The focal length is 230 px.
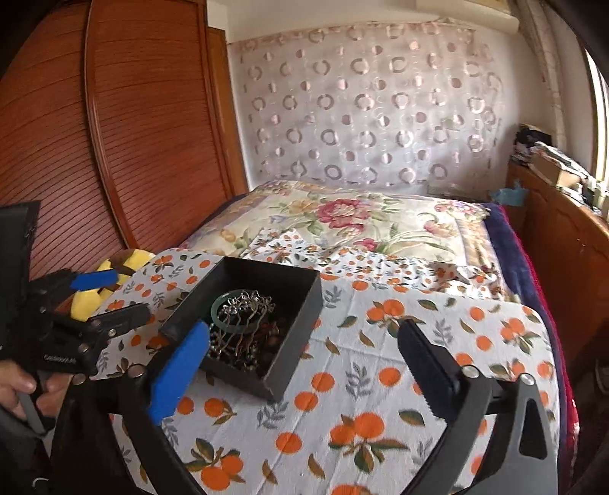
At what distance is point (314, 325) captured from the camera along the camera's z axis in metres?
0.25

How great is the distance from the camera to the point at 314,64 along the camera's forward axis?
4.849 feet

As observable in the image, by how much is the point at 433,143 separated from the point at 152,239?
203.5cm

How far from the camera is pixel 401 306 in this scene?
0.26m

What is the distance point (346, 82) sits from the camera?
4.924 feet

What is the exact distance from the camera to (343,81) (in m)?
1.50

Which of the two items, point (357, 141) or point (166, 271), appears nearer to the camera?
point (166, 271)

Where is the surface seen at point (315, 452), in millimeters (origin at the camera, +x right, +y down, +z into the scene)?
(10, 158, 140)

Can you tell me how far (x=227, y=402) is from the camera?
0.603 ft

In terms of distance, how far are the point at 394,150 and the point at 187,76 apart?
1.62 m

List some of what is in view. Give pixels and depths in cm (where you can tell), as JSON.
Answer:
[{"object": "orange-print cloth", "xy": [381, 400], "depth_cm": 17.1}, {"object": "wooden wardrobe", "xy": [114, 133]}, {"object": "yellow striped plush", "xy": [136, 259], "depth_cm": 55.3}, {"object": "silver hair comb", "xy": [247, 308], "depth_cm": 26.5}, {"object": "black open box", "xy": [305, 308], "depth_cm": 20.7}, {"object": "green bangle", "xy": [223, 299]}]

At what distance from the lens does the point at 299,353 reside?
0.702 feet

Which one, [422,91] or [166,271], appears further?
[422,91]

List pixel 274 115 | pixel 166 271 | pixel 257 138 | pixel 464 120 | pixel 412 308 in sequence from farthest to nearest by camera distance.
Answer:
pixel 257 138, pixel 274 115, pixel 464 120, pixel 166 271, pixel 412 308

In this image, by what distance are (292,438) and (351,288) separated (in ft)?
0.63

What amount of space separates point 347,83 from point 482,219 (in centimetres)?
145.4

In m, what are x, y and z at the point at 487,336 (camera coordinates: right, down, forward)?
(0.208, 0.090, 0.193)

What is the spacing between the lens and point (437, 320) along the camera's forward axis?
0.23 m
